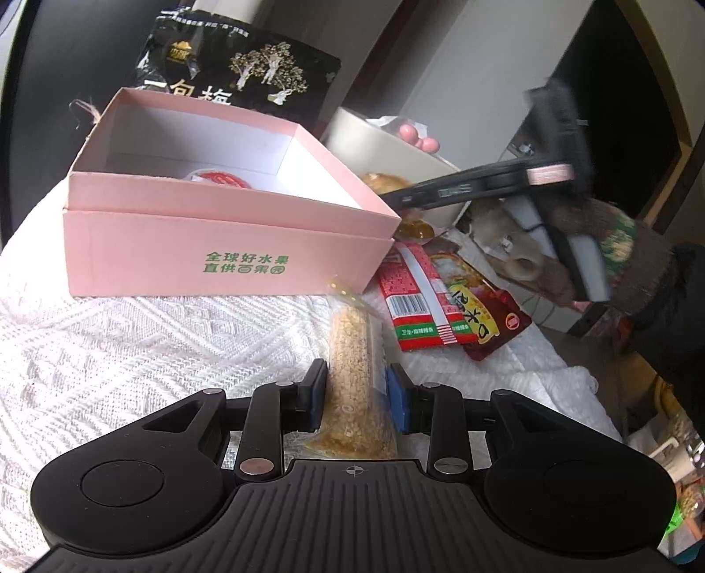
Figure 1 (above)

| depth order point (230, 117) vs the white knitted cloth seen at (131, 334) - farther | point (230, 117) |
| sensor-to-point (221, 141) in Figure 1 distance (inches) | 11.3 |
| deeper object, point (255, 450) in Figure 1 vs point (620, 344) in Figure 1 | point (620, 344) in Figure 1 |
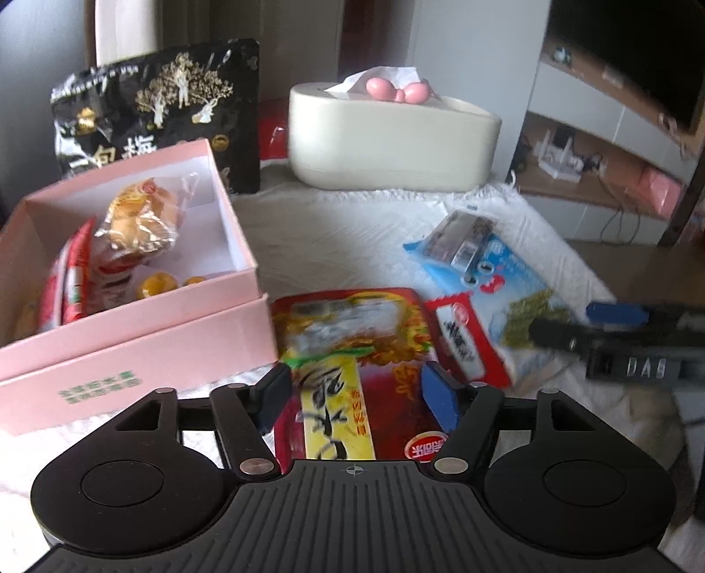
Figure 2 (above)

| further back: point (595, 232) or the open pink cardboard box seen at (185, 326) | point (595, 232) |
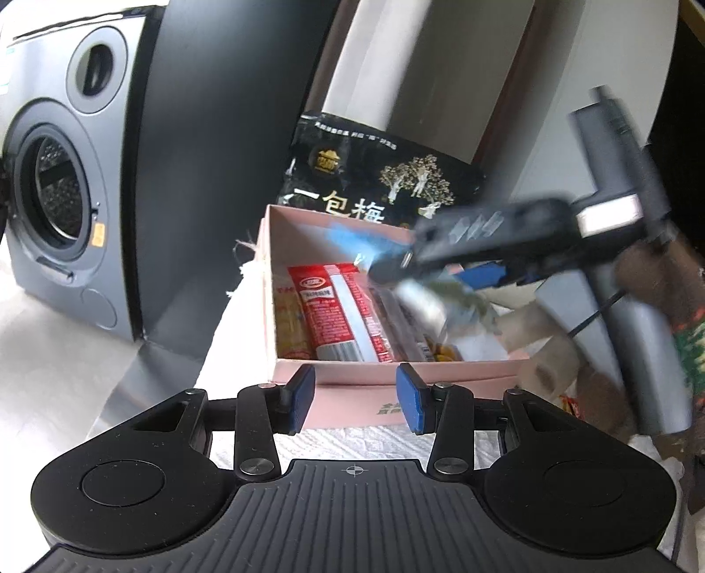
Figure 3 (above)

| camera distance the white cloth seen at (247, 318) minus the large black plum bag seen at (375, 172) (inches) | -3.8 |
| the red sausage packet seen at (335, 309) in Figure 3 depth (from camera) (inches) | 10.1 |
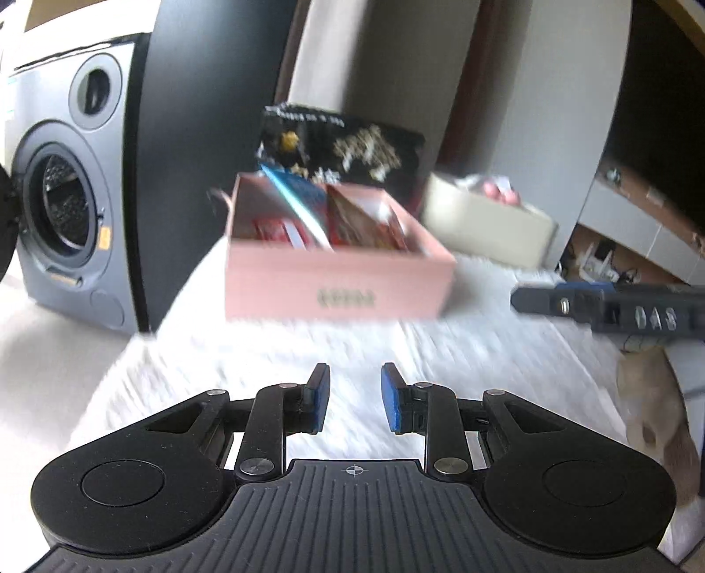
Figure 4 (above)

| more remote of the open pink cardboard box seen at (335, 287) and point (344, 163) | point (344, 163) |
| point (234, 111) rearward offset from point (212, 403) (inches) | 17.3 |
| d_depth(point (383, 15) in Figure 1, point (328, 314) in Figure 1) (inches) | 16.3 |
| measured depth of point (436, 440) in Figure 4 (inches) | 2.8 |
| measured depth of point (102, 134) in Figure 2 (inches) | 9.1 |
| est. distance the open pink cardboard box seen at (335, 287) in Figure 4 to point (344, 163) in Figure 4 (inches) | 10.1 |
